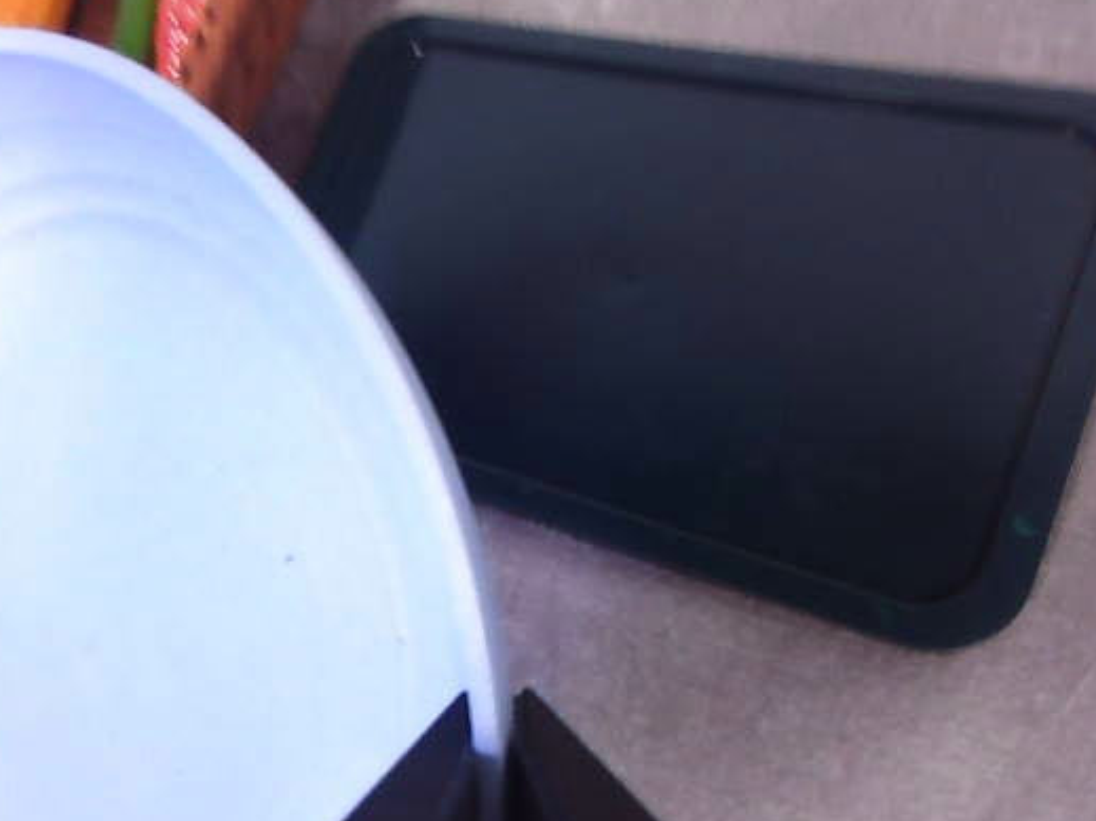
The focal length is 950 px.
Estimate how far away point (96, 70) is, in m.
0.129
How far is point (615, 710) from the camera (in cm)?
27.9
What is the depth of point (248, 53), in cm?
34.7
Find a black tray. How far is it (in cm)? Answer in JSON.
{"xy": [759, 323], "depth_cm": 28.7}
